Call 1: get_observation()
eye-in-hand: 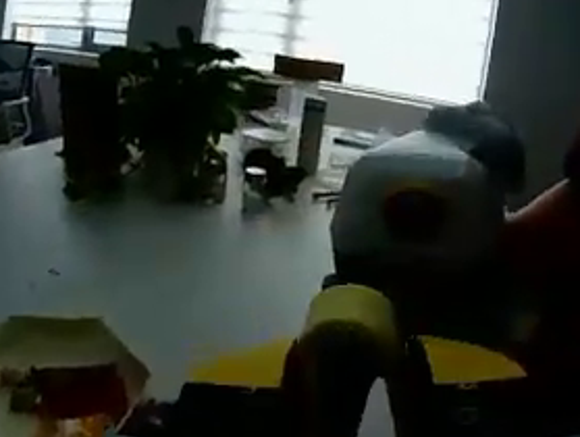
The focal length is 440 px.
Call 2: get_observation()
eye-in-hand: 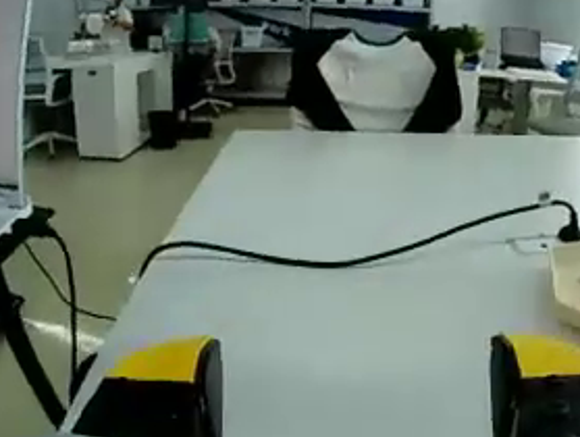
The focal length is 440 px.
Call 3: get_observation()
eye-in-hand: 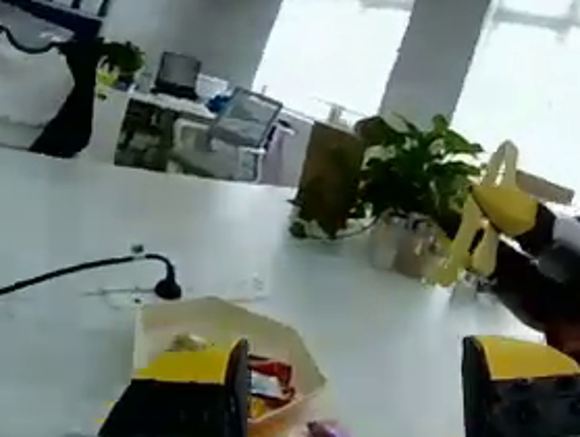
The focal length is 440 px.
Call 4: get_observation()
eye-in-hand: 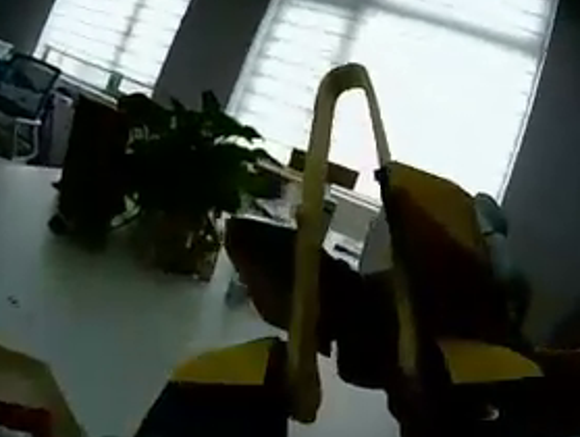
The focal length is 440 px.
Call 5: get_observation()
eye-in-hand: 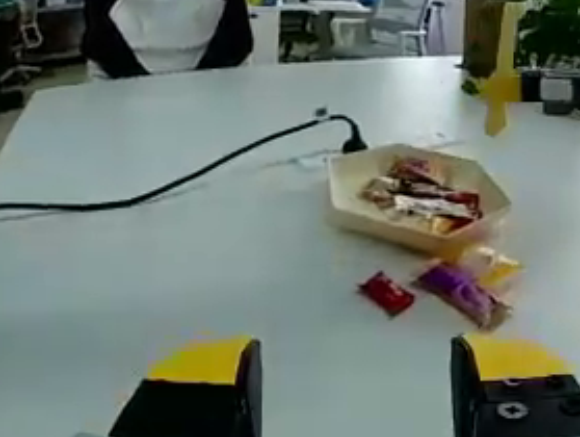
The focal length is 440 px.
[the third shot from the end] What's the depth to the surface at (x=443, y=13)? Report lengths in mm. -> 2640mm
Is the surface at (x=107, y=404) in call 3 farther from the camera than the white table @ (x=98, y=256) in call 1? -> no
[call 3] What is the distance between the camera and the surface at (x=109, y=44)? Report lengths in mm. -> 2814mm
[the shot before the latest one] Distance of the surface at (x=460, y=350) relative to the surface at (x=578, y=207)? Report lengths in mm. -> 2365mm
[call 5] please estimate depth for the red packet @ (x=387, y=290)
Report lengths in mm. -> 358mm
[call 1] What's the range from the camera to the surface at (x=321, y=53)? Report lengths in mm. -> 2374mm
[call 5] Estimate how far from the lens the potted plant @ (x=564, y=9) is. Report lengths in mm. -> 732mm
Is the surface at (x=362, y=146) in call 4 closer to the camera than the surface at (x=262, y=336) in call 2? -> no
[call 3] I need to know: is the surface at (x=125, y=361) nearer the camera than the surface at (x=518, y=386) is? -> no
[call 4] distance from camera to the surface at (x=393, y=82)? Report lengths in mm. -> 2341mm
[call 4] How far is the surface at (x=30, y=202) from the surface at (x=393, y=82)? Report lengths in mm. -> 2032mm
